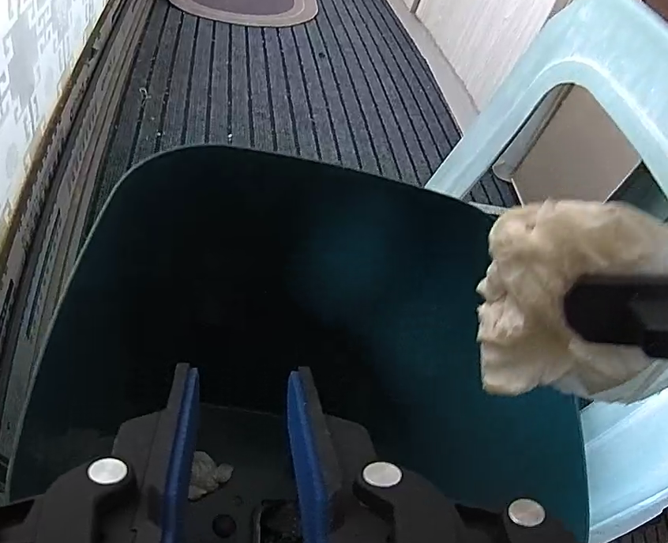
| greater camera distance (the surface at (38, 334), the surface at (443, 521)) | The surface at (38, 334). |
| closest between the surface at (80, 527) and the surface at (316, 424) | The surface at (80, 527). |
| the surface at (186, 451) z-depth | 0.091 m. |
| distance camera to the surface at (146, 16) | 0.796 m. |
